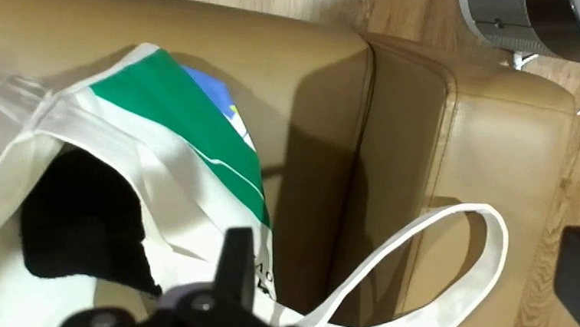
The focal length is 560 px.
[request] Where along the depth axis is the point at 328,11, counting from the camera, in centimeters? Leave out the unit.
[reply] 103.9
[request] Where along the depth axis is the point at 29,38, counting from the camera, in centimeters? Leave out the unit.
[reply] 58.1
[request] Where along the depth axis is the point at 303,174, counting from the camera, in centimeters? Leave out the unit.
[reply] 63.2
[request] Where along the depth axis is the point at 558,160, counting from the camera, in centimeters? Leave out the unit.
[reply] 39.9
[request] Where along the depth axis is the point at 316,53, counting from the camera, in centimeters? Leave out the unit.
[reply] 61.9
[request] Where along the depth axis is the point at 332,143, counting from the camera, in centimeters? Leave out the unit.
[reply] 63.0
